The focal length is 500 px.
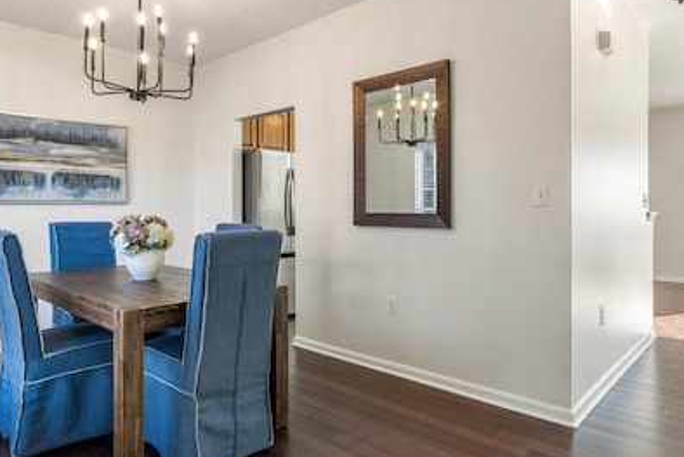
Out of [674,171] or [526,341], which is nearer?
[526,341]

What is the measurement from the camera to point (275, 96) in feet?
13.9

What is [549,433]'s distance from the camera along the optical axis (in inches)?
103

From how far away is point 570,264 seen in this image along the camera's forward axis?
2701mm

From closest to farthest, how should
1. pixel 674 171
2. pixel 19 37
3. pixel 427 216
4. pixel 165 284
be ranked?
pixel 165 284, pixel 427 216, pixel 19 37, pixel 674 171

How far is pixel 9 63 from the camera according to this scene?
380cm

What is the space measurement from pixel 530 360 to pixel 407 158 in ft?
4.69

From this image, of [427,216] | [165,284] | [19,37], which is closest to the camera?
[165,284]

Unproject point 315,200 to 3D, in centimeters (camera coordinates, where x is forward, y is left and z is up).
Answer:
(396, 23, 23)

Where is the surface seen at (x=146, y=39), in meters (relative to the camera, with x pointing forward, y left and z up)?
(4.09, 1.68, 1.62)

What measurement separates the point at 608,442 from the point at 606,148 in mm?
1731

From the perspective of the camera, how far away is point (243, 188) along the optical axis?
4.95 m

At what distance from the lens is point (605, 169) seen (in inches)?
125

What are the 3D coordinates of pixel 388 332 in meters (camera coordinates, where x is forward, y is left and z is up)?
(3.50, -0.31, -0.72)

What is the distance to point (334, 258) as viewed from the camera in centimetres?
384

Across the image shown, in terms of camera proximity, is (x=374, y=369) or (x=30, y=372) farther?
(x=374, y=369)

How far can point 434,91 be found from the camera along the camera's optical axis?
3.16 meters

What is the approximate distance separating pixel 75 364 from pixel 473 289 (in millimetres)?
2193

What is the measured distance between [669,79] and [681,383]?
4085 mm

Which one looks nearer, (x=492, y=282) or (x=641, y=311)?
(x=492, y=282)

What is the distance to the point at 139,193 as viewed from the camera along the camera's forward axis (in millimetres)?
4665

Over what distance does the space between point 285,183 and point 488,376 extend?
113 inches

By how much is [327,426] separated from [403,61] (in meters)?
2.32
